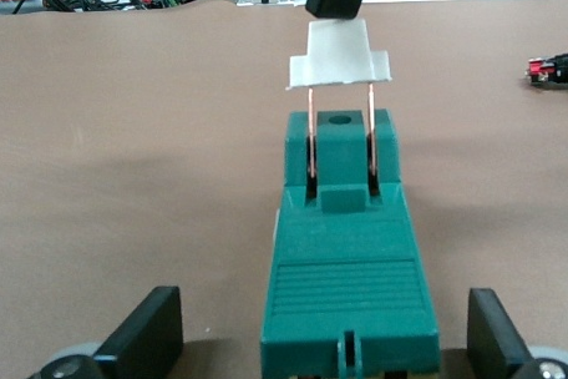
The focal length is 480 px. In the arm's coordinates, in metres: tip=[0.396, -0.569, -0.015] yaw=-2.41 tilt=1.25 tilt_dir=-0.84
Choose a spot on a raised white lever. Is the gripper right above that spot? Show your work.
Raised white lever: pixel (340, 55)
Where the gripper would land: (324, 315)
Gap right in the image ≈ 0.006 m
Gap up in the image ≈ 0.071 m
Image right, in the arm's axes = (cos(yaw), sin(yaw)) = (cos(-2.41), sin(-2.41)) = (-0.744, -0.668)
Image up, in the arm's axes = (-sin(yaw), cos(yaw)) = (0.668, -0.744)
Move = gap right × image right + gap up × image up = 0.006 × (-0.744, -0.668) + 0.071 × (0.668, -0.744) = (0.043, -0.057) m
Goal = tip + move = (0.396, -0.569) + (0.043, -0.057) = (0.439, -0.626) m
Length of the move = √(0.043² + (-0.057)²) = 0.071 m
Lined up (within 0.02 m)? 0.071 ≥ 0.02, so no
